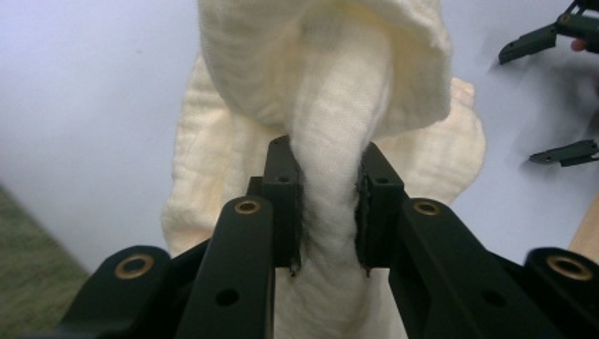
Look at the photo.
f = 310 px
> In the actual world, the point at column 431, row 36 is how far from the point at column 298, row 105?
About 4 cm.
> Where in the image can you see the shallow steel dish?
Shallow steel dish not visible.
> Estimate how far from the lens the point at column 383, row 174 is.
About 9 cm.
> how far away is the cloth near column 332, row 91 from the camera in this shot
About 10 cm.
